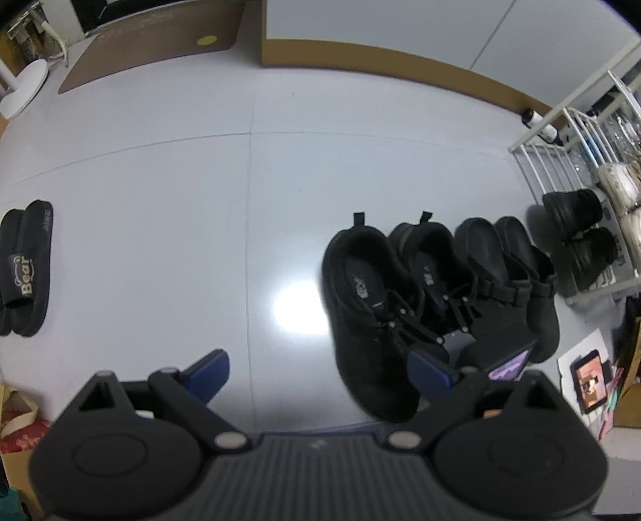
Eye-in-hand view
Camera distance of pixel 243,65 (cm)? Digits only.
54.2

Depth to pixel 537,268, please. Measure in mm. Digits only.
472

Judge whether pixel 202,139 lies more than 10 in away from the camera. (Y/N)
Y

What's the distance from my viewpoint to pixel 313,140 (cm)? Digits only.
51.1

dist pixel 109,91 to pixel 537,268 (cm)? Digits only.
107.1

